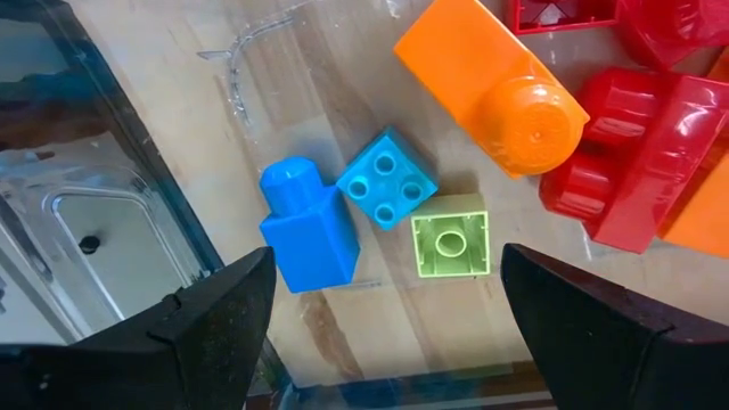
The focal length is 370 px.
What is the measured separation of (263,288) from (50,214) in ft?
0.724

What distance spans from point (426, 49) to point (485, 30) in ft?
0.065

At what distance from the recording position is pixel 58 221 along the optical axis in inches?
9.16

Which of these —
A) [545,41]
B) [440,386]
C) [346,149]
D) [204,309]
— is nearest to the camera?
[204,309]

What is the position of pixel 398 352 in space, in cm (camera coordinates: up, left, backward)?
(-9.3, -2.2, -23.2)

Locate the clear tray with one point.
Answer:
(246,51)

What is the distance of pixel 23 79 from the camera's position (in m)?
0.193

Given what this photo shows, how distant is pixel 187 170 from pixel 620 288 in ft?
0.644

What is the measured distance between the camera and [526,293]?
9.4 centimetres

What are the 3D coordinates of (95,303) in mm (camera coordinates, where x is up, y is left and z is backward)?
(-71, 189, -260)

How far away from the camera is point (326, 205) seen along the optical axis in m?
0.163

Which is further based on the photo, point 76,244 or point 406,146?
point 76,244

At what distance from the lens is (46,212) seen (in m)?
0.232

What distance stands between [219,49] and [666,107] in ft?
0.577

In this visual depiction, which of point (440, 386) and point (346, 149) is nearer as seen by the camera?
point (346, 149)

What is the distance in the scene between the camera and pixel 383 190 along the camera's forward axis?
0.528 ft

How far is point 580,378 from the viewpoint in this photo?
76 mm

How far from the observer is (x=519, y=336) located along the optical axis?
211 millimetres
